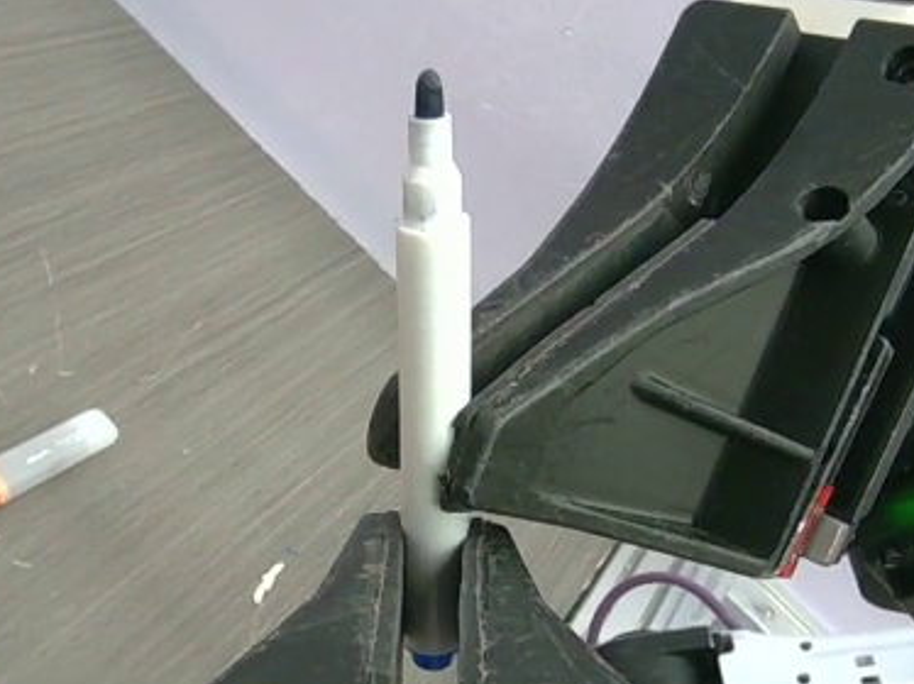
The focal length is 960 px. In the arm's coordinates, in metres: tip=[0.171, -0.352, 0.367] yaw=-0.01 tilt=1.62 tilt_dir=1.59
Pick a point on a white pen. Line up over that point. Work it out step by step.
White pen: at (433, 225)
Going straight down, the gripper lands at: (423, 540)
Error right in the picture: about -0.027 m
Error up in the picture: about 0.003 m
Picture right, in the arm's axes = (cos(yaw), sin(yaw)) = (cos(-0.01), sin(-0.01)) = (1.000, -0.010)
Picture up, in the arm's axes = (-sin(yaw), cos(yaw)) = (0.010, 1.000)
Move = error right * picture right + error up * picture up = -0.027 * (1.000, -0.010) + 0.003 * (0.010, 1.000) = (-0.027, 0.003) m
Target = tip + move = (0.171, -0.352) + (-0.027, 0.003) = (0.144, -0.349) m
Length of the move = sqrt((-0.027)^2 + 0.003^2) = 0.027 m
Lined up already (within 0.02 m)? 0.027 >= 0.02, so no
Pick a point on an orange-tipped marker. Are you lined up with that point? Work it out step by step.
Orange-tipped marker: at (59, 450)
Going straight down, the gripper lands at: (423, 540)
Error right in the picture: about -0.040 m
Error up in the picture: about 0.246 m
Picture right, in the arm's axes = (cos(yaw), sin(yaw)) = (cos(-0.01), sin(-0.01)) = (1.000, -0.010)
Picture up, in the arm's axes = (-sin(yaw), cos(yaw)) = (0.010, 1.000)
Move = error right * picture right + error up * picture up = -0.040 * (1.000, -0.010) + 0.246 * (0.010, 1.000) = (-0.038, 0.246) m
Target = tip + move = (0.171, -0.352) + (-0.038, 0.246) = (0.133, -0.106) m
Length of the move = sqrt((-0.038)^2 + 0.246^2) = 0.249 m
Lined up (within 0.02 m)? 0.249 >= 0.02, so no
